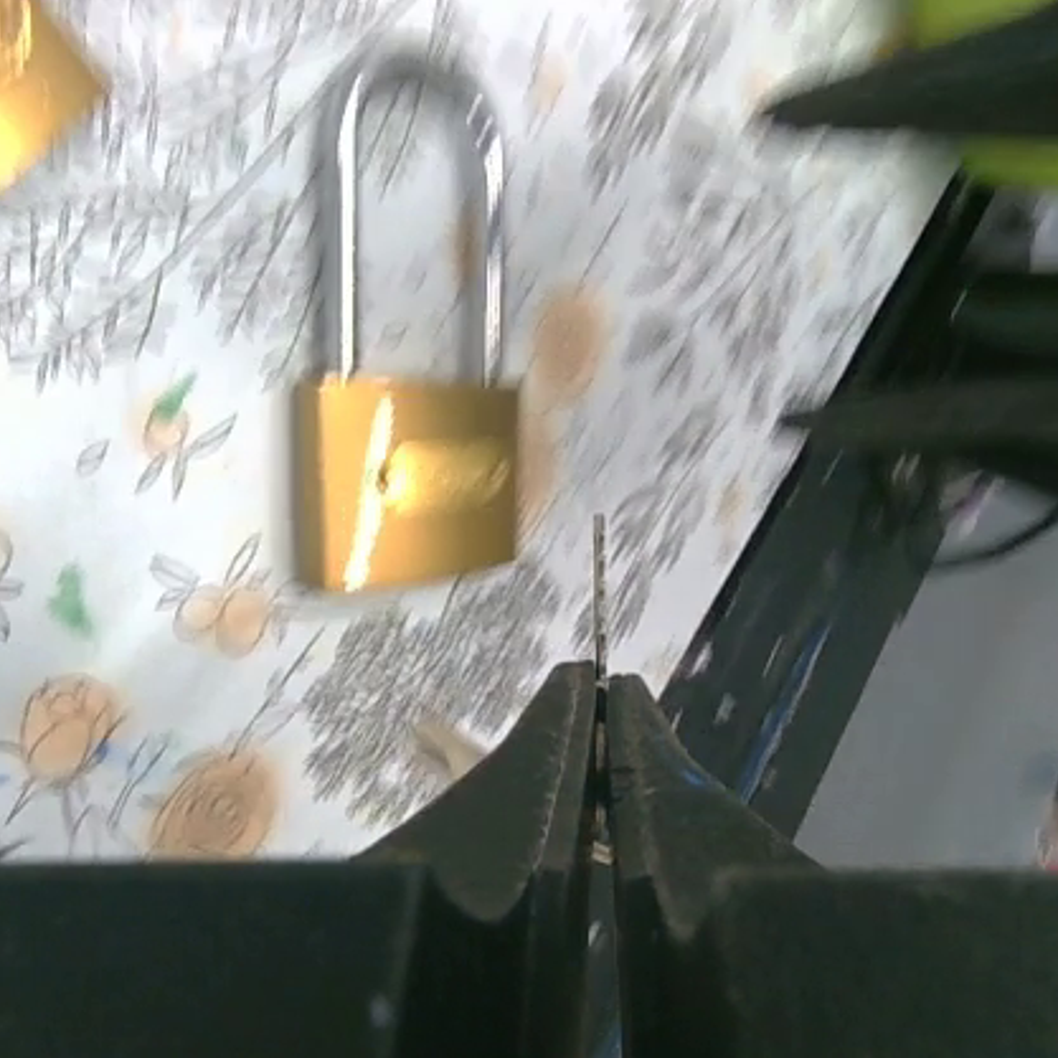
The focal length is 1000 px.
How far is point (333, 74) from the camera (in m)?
0.202
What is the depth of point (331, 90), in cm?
20.2
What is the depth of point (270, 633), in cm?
21.1
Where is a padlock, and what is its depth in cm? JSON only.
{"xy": [407, 460], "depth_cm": 21.3}
